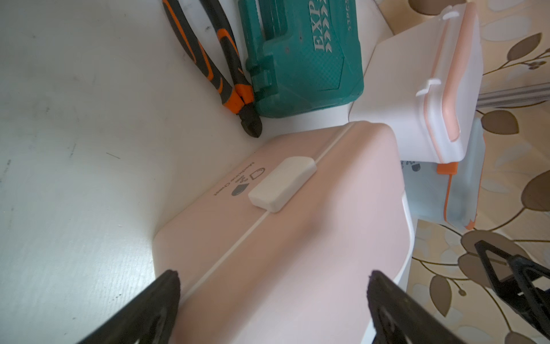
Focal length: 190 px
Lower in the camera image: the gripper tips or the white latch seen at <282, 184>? the gripper tips
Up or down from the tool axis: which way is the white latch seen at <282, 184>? up
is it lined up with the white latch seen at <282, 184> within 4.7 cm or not yes
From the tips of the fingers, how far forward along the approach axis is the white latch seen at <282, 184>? 4.3 cm
